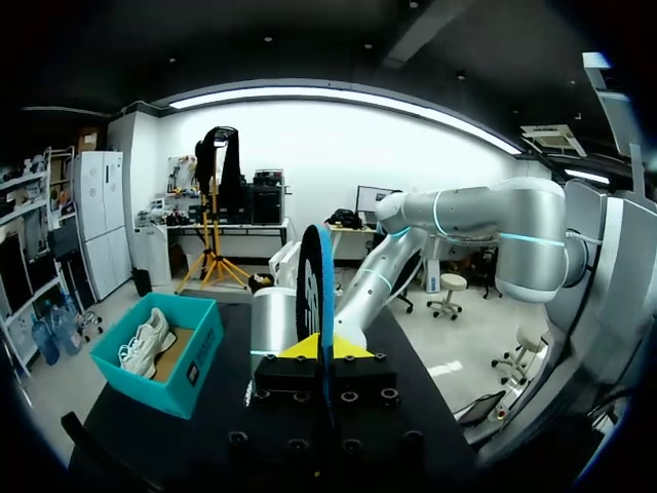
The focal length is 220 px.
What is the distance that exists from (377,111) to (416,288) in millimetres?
2623

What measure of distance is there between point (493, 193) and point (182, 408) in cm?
74.4

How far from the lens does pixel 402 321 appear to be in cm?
206.6

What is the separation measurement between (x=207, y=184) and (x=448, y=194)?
234.5cm

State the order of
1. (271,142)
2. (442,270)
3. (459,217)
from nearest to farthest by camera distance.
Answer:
(459,217), (271,142), (442,270)

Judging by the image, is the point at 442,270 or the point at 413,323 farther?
the point at 442,270

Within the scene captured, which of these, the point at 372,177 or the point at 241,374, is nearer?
the point at 241,374

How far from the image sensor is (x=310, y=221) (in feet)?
9.95

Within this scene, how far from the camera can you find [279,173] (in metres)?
2.62

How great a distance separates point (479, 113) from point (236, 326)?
4.20 meters

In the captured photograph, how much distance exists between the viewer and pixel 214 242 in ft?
8.06

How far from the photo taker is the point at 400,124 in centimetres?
273.4

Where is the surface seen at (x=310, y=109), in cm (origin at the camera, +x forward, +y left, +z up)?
(257.4, 22.7, 200.2)

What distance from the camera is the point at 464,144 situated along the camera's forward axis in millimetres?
2866

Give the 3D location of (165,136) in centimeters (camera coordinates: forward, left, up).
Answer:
(239.1, 258.7, 186.1)

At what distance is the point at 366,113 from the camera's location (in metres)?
2.65

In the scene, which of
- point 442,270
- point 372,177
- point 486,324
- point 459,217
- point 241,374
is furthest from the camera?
point 442,270

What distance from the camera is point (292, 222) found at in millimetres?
3007

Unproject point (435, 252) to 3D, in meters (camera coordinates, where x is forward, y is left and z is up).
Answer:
(2.767, -1.524, -0.005)

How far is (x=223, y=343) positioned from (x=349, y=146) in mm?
2884

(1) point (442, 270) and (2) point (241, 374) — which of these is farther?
(1) point (442, 270)

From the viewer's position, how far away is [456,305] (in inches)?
87.21

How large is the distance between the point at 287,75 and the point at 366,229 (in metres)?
2.32
